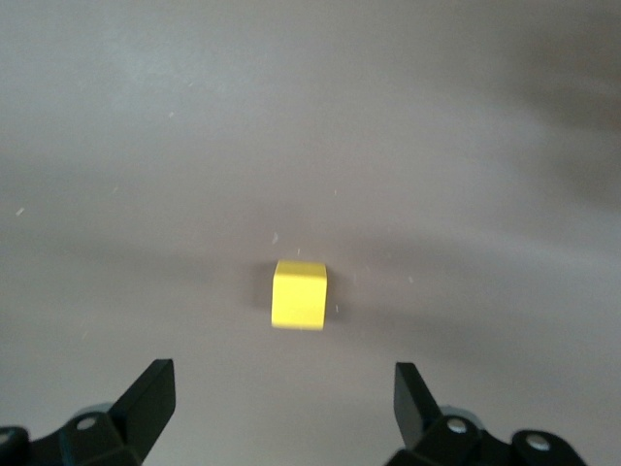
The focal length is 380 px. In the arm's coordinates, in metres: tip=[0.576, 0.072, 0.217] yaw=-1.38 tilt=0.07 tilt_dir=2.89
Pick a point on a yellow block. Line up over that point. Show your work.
Yellow block: at (299, 294)
Going straight down, the gripper lands at: (306, 253)
Offset right in the image ≈ -0.005 m
Offset up in the image ≈ -0.028 m
Image right, in the arm's axes = (cos(yaw), sin(yaw)) = (cos(-1.38), sin(-1.38)) = (0.190, -0.982)
Image up, in the arm's axes = (-sin(yaw), cos(yaw)) = (0.982, 0.190)
Move = offset right × image right + offset up × image up = -0.005 × (0.190, -0.982) + (-0.028) × (0.982, 0.190) = (-0.028, 0.000) m
Target = tip + move = (0.576, 0.072) + (-0.028, 0.000) = (0.548, 0.072) m
Length of the move = √((-0.028)² + 0.000²) = 0.028 m
Already lined up (within 0.02 m)? 0.028 ≥ 0.02, so no
